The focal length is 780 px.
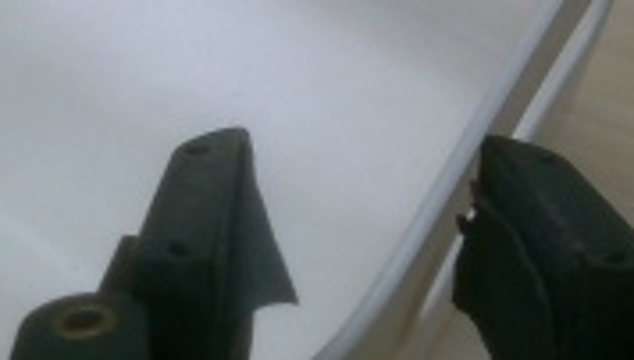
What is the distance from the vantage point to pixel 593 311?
0.07m

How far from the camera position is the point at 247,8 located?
0.28 metres

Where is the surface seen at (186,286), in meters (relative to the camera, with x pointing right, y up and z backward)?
(-0.012, -0.010, -0.074)

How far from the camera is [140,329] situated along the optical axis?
0.07 metres

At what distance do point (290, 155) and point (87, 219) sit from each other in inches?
2.76

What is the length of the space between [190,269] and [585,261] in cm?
3.7

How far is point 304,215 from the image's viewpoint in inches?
9.82

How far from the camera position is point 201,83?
273mm

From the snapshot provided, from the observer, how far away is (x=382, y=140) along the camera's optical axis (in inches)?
10.23

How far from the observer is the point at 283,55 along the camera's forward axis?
276 mm

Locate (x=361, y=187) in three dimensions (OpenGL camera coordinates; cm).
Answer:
(1.4, -0.2, -25.3)

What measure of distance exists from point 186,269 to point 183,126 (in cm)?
19.5

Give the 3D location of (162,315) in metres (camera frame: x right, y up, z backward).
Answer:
(-0.015, -0.013, -0.075)

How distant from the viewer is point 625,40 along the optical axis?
27.5 cm

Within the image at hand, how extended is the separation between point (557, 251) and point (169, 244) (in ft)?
0.13

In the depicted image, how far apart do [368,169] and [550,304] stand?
17.7cm

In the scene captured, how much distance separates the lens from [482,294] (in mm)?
96
